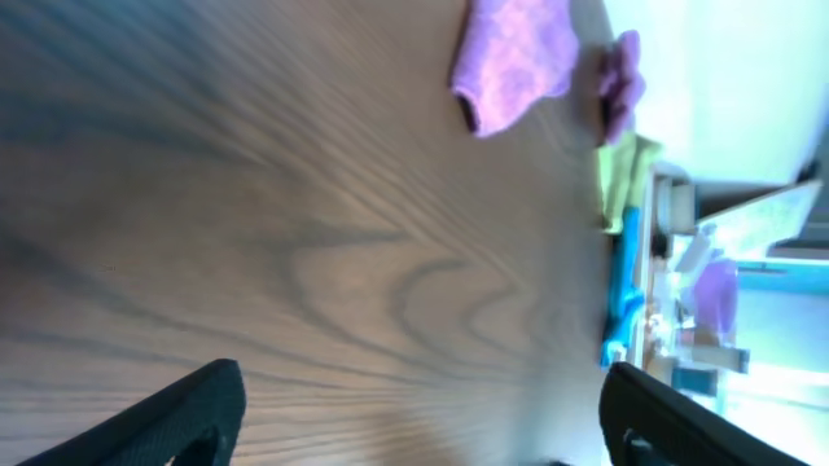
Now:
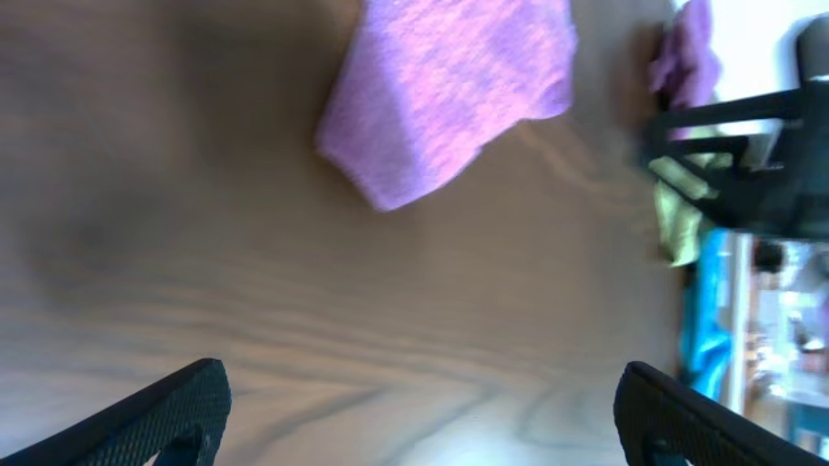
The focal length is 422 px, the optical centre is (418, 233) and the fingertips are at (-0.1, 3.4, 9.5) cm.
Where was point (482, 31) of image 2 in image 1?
[536, 27]
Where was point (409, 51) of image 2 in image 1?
[503, 32]
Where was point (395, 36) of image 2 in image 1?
[496, 22]
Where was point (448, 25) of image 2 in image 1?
[520, 20]
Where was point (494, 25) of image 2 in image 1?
[542, 24]
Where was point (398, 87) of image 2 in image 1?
[497, 54]
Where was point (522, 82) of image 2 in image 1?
[556, 64]
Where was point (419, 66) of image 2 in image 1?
[507, 43]
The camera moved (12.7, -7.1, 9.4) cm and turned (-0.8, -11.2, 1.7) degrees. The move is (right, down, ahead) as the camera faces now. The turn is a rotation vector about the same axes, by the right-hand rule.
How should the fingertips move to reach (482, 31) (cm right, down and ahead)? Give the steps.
In image 1: (536, 27)
Lens distortion: small
Corrected for the turn = (536, 27) rotated by (0.8, 11.2, -1.7) degrees = (626, -2)
Parallax in x = 626 - 482 = 144 px
Pixels from centre = 626 - 418 = 208 px
Depth = (focal length * move right - pixels from centre * move ahead) / parallax = (422 * 12.7 - 208 * 9.4) / 144 = (5359.4 - 1955.2) / 144 = 3404.2 / 144 = 23.6 cm
Right of the camera = (x - centre x) * depth / focal length = (482 - 418) * 23.6 / 422 = 3.6 cm
Down from the camera = (y - centre y) * depth / focal length = (31 - 233) * 23.6 / 422 = -11.3 cm
From the fingertips = (right, down, depth) - fingertips = (3.6, -11.3, 23.6) - (-0.1, 3.4, 9.5) = (3.7, -14.7, 14.1) cm
Would closing now pinch that exact spot? no
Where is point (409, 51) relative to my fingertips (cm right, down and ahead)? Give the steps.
In image 1: (503, 32)
Lens distortion: small
Corrected for the turn = (503, 32) rotated by (0.8, 11.2, -1.7) degrees = (588, 8)
Parallax in x = 588 - 409 = 179 px
Pixels from centre = 588 - 418 = 170 px
Depth = (focal length * move right - pixels from centre * move ahead) / parallax = (422 * 12.7 - 170 * 9.4) / 179 = (5359.4 - 1598) / 179 = 3761.4 / 179 = 21.0 cm
Right of the camera ~ -0.4 cm
Down from the camera ~ -9.2 cm
From the fingertips = (right, down, depth) - fingertips = (-0.4, -9.2, 21.0) - (-0.1, 3.4, 9.5) = (-0.3, -12.6, 11.5) cm
Would closing now pinch that exact spot? no
